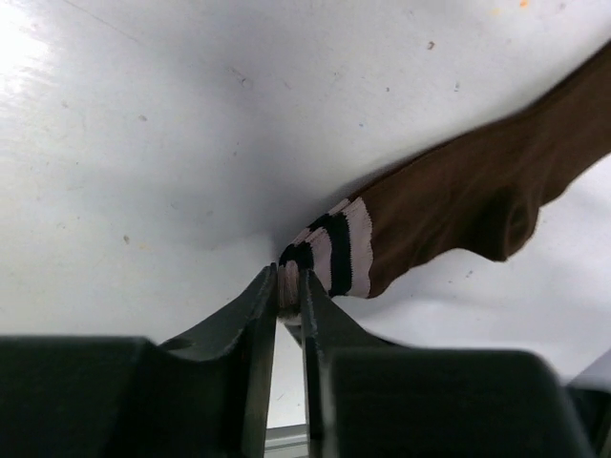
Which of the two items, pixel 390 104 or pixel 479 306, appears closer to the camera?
pixel 390 104

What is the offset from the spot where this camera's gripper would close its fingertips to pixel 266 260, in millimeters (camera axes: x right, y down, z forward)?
(-12, -4, 34)

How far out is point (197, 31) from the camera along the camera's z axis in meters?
0.11

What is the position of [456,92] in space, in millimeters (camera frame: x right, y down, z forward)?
(67, -62, 164)

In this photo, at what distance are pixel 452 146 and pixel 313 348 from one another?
0.14 m

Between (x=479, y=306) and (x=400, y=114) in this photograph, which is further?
(x=479, y=306)

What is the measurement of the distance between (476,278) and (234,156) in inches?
8.20

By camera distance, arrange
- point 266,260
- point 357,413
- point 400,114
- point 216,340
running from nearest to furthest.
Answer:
point 357,413
point 216,340
point 400,114
point 266,260

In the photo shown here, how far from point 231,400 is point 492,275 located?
0.26m

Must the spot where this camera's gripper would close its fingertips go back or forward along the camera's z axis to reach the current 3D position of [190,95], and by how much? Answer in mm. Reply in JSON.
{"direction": "back", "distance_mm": 25}

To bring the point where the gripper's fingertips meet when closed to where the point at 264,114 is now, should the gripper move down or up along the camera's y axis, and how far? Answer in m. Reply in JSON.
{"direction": "up", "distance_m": 0.061}

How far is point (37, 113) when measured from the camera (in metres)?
0.11

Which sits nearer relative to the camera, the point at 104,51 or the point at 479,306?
the point at 104,51

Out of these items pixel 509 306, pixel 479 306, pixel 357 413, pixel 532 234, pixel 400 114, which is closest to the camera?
pixel 357 413

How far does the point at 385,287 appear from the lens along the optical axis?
22.1cm

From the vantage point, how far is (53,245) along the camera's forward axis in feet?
0.45

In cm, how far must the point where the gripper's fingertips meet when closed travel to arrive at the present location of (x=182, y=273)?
5.3

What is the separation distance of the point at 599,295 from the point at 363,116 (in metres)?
0.39

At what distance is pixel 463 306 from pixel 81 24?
289 mm

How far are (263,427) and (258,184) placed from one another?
0.09 meters

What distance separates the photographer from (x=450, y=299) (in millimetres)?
276

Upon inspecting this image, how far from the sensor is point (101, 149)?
0.12 meters

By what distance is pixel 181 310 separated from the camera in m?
0.18

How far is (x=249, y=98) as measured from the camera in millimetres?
132

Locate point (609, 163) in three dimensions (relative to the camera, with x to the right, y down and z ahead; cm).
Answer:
(20.0, -4.5, 24.2)

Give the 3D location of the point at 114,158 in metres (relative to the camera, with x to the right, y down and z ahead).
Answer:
(-0.065, -0.025, 0.128)

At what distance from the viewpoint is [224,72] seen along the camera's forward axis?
0.12m
